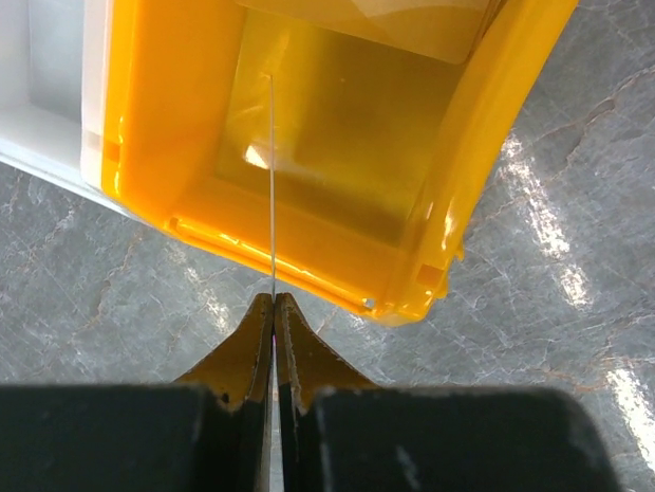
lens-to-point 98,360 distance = 32.6 cm
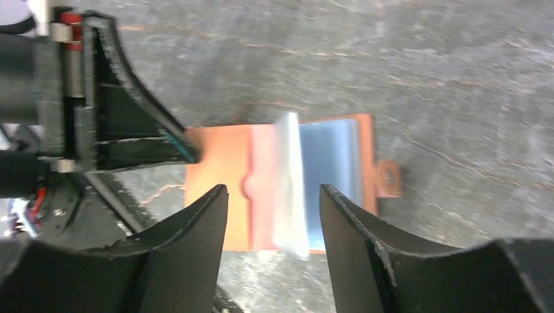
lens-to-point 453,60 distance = 19.0 cm
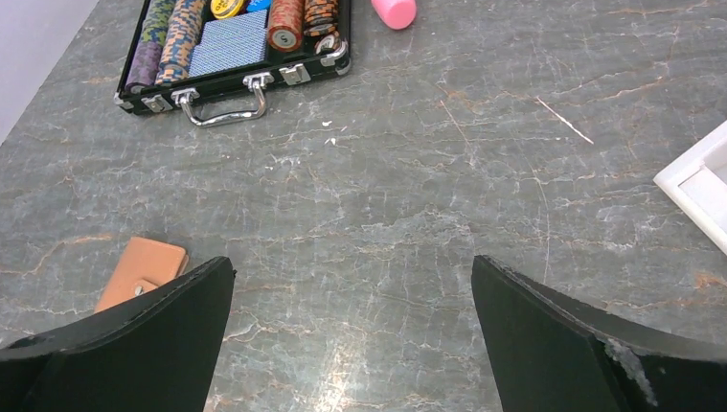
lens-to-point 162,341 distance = 9.3 cm
